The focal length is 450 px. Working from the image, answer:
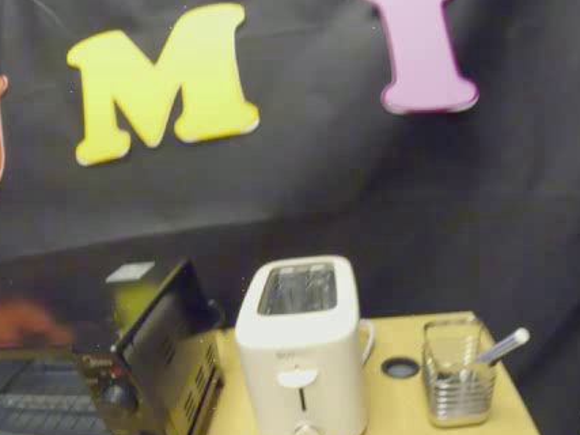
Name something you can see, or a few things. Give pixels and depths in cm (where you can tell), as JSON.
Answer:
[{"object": "white toaster", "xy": [304, 351], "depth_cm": 40.2}, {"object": "oven", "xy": [80, 385]}, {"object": "utensil", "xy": [463, 371], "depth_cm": 44.3}]

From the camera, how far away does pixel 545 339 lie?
77.5 cm

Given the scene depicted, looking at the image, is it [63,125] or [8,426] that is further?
[63,125]

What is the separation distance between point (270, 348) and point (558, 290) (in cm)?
66.5

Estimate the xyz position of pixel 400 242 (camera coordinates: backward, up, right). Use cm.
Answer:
(-78.6, -4.7, 20.1)

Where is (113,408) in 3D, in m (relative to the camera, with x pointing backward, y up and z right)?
(-0.341, -0.190, -0.165)

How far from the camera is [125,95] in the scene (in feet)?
2.57

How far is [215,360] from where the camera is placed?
1.844 ft

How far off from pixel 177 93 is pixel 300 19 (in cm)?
27.2

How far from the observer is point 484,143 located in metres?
0.74

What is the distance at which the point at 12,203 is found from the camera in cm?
81.3

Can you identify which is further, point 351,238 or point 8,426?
point 351,238

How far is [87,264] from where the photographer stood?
825 millimetres

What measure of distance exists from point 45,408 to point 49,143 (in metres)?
0.60

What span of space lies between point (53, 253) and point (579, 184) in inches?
41.79

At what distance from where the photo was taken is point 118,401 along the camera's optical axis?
0.33 meters

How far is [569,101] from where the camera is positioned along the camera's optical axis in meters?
0.69
